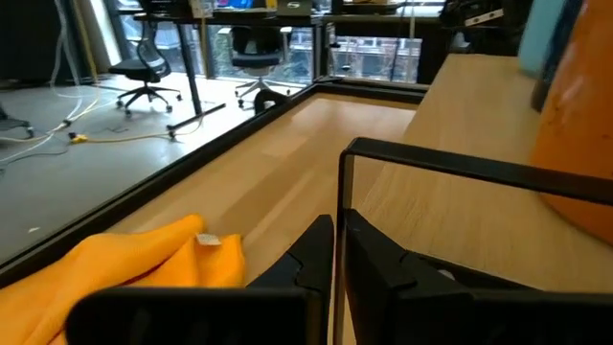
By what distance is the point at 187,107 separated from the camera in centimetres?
289.0

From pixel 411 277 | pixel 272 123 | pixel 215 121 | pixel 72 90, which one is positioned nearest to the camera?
pixel 411 277

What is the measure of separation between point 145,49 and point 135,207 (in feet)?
9.629

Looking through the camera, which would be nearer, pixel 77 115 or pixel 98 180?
pixel 98 180

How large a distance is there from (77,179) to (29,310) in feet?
7.162

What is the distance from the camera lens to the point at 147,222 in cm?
32.3

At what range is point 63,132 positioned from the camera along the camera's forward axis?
8.285 feet

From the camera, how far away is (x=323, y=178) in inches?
14.98

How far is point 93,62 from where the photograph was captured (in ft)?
11.459

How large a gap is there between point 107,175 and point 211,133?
761 millimetres

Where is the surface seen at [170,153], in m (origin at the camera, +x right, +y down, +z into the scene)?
(-0.984, -0.155, 2.197)

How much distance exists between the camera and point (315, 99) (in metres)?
0.625

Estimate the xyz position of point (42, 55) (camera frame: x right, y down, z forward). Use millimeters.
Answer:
(-2562, -1157, 2948)

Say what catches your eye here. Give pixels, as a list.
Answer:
- orange mug (579, 125)

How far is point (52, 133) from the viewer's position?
2513mm

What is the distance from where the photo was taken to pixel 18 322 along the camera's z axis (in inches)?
8.33

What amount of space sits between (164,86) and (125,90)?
0.434 m

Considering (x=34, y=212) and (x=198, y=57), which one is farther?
(x=198, y=57)
